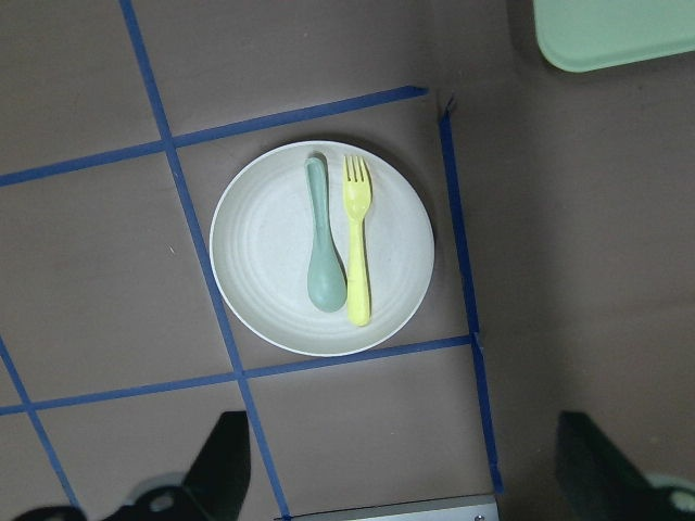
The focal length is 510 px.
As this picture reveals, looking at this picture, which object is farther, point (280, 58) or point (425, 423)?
point (425, 423)

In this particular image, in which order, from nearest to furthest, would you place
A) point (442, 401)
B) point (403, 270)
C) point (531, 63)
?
point (531, 63), point (403, 270), point (442, 401)

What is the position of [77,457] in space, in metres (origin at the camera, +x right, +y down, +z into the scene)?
(-0.317, 0.226, 0.575)

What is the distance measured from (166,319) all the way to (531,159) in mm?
380

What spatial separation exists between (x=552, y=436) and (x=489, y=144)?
315mm

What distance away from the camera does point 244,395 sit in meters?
0.538

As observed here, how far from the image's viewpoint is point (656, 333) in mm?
490

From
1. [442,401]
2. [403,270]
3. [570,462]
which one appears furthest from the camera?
[442,401]

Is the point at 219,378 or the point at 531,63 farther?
the point at 219,378

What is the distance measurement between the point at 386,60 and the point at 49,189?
12.90 inches

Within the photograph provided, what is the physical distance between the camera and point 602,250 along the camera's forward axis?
0.465 m

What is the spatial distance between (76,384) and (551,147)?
1.741 feet

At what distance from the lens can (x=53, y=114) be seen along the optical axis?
444 millimetres

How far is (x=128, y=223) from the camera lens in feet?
1.566

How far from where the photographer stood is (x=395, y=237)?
18.56 inches

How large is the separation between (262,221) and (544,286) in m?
0.271

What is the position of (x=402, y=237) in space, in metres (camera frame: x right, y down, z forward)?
(0.043, -0.020, 0.471)

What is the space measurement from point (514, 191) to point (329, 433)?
31.5cm

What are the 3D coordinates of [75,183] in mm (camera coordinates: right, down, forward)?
(-258, -69, 465)

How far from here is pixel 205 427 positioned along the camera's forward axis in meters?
0.553

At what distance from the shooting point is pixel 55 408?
55.3cm

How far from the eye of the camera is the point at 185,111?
1.444 feet
